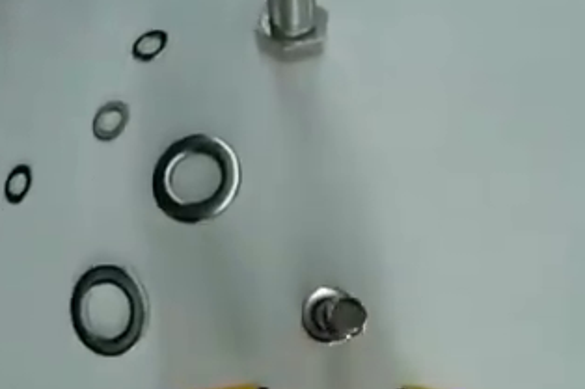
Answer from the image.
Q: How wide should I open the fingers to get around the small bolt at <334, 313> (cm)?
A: roughly 2.2cm
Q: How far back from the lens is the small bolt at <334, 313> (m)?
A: roughly 0.137m
